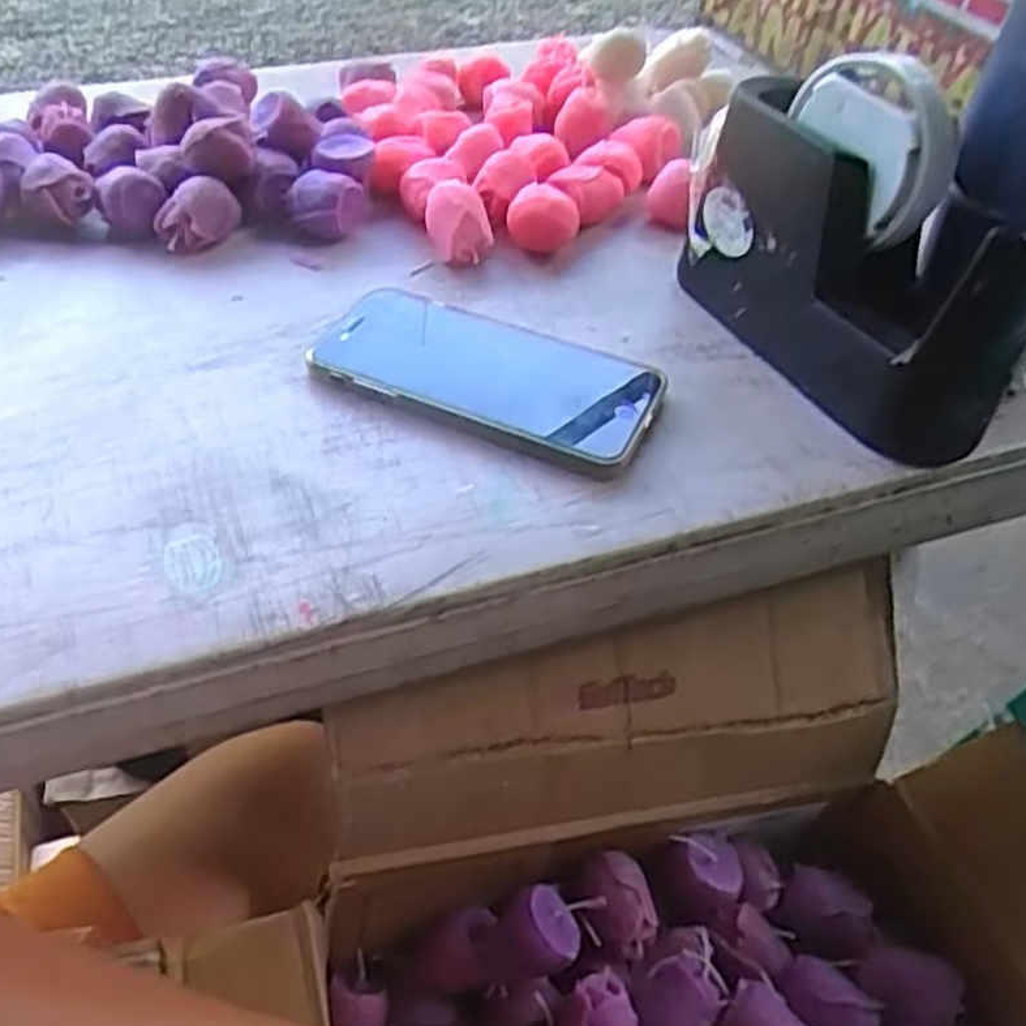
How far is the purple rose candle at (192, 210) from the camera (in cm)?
52.0
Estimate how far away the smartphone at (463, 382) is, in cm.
43.3
